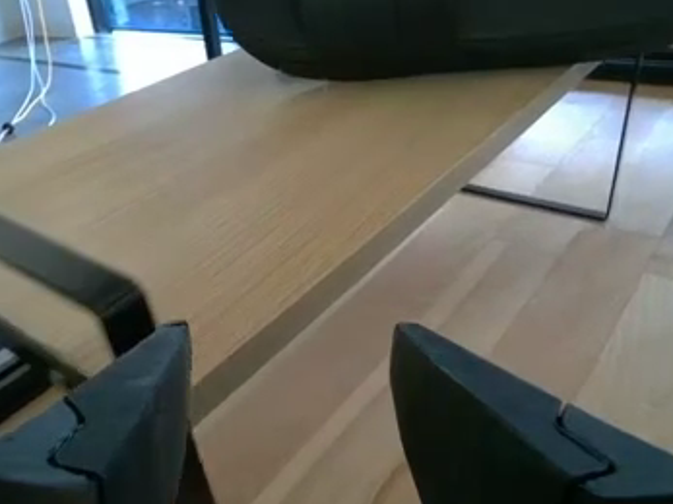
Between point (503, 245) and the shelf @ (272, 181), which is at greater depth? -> Point (503, 245) is further.
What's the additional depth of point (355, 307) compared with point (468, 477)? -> The gap is 0.315 m.
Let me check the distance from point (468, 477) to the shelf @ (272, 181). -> I get 0.163 m.
